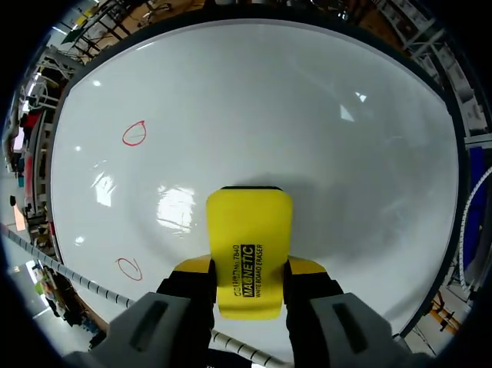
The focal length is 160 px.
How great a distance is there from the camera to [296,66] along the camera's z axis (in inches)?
4.50

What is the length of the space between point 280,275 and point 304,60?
0.591ft

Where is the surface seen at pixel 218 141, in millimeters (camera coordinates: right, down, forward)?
(-25, -37, 123)

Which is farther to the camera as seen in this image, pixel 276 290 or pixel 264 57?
pixel 264 57

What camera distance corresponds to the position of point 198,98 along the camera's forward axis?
0.403 ft

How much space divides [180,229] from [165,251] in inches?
1.27

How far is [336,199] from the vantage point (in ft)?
0.387

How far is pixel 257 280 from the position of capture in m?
0.085

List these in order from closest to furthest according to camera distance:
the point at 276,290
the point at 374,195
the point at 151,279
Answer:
the point at 276,290 → the point at 374,195 → the point at 151,279

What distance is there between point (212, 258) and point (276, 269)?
0.124 feet

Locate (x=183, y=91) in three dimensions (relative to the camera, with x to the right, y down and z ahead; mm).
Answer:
(-62, -91, 124)

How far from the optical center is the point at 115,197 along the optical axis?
135 millimetres

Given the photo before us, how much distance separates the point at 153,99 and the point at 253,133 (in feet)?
0.371

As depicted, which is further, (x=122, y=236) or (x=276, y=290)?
(x=122, y=236)

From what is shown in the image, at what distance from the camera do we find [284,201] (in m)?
0.084

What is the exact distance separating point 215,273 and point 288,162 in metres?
0.092

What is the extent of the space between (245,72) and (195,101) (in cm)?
5.2

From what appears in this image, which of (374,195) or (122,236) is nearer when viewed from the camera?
(374,195)

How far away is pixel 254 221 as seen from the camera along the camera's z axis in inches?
3.29

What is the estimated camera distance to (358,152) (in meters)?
0.114

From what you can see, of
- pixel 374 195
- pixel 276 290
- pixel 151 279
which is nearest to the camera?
pixel 276 290

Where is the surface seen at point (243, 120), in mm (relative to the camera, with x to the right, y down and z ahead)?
(-5, -54, 121)

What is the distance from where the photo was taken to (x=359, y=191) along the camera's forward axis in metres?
0.116
